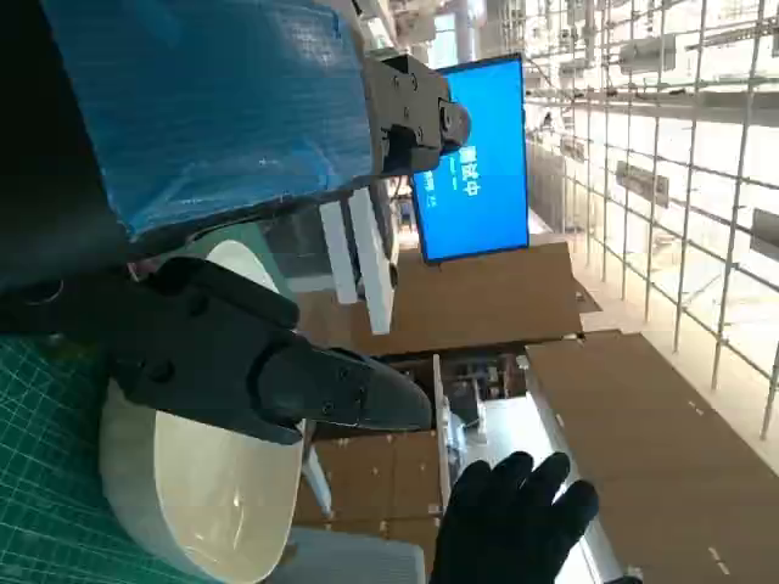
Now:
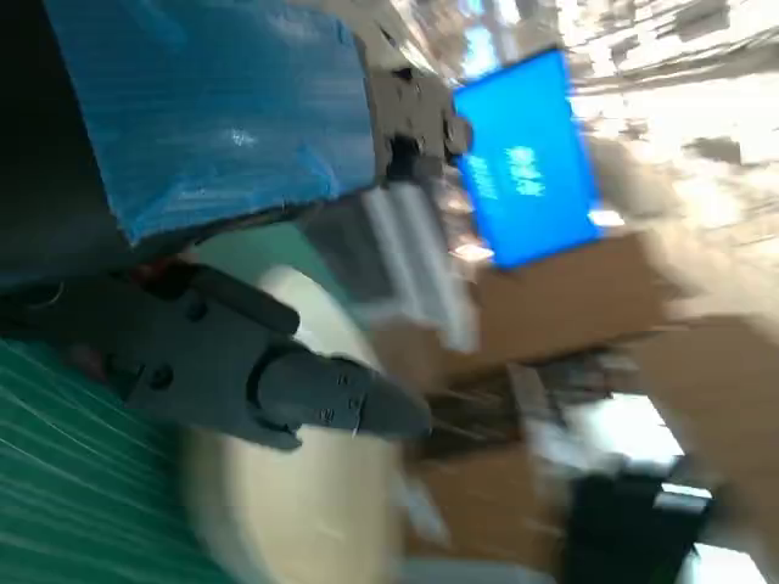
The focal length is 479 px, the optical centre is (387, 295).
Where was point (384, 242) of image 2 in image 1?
[325, 220]
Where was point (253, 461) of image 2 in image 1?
[175, 432]
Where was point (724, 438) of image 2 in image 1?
[610, 442]
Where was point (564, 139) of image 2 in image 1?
[514, 145]
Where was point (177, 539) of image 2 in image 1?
[89, 506]
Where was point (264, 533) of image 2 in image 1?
[179, 504]
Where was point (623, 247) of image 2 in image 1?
[553, 257]
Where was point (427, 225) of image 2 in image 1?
[371, 210]
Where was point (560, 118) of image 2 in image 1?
[514, 124]
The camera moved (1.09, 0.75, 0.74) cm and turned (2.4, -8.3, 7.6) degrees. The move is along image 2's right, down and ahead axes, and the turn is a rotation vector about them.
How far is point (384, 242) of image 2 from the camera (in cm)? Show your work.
Match in image 1: (325, 220)
Lens distortion: small
Without the rotation = (325, 220) rotated by (-2.4, 8.3, -7.6) degrees = (387, 245)
Shift in x = 387 - 384 = 3 px, too small to triangulate
Depth by eye ~ 138.8 cm
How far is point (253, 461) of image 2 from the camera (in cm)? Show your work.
Match in image 1: (175, 432)
Lens distortion: small
Without the rotation = (175, 432) rotated by (-2.4, 8.3, -7.6) degrees = (271, 468)
Shift in x = 271 - 253 = 18 px
Pixels from centre = 271 - 387 = -116 px
Depth = (focal length * move right - pixels from centre * move ahead) / shift = (479 * 1.09 - (-116) * 0.74) / 18 = (522.11 - (-85.84)) / 18 = 607.95 / 18 = 33.8 cm
